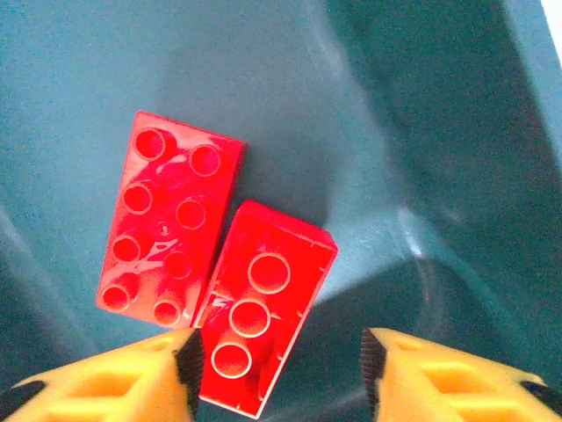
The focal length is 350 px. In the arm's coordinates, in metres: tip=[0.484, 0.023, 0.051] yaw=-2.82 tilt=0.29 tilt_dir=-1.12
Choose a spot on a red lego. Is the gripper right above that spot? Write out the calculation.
Red lego: at (182, 167)
Going straight down, the gripper lands at: (284, 322)
Offset right in the image ≈ -0.029 m
Offset up in the image ≈ 0.048 m
Image right, in the arm's axes = (cos(yaw), sin(yaw)) = (cos(-2.82), sin(-2.82)) = (-0.949, -0.316)
Image up, in the arm's axes = (-sin(yaw), cos(yaw)) = (0.316, -0.949)
Move = offset right × image right + offset up × image up = -0.029 × (-0.949, -0.316) + 0.048 × (0.316, -0.949) = (0.043, -0.036) m
New position = tip + move = (0.484, 0.023) + (0.043, -0.036) = (0.527, -0.013) m
Distance to move = √(0.043² + (-0.036)²) = 0.056 m
Lined up (within 0.02 m)? 0.056 ≥ 0.02, so no
